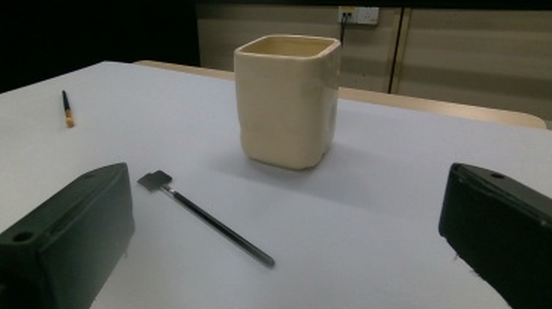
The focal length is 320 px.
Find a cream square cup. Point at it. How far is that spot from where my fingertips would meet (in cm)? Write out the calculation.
Where the fingertips would meet: pixel (282, 170), depth ≈ 11.2 cm
Cream square cup: pixel (286, 100), depth ≈ 27.2 cm
Ahead = object depth − fingertip depth = 27.2 − 11.2 = 16.0 cm
Right of the fingertips ≈ 1.6 cm
Down from the fingertips ≈ -5.0 cm
Distance = √(ahead² + right² + down²) = √(16.0² + 1.6² + (-5.0)²) = 16.8 cm
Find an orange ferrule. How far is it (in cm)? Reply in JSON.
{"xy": [66, 109], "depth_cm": 46.0}
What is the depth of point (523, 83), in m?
1.24
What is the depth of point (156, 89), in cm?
53.9
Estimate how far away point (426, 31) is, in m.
1.33
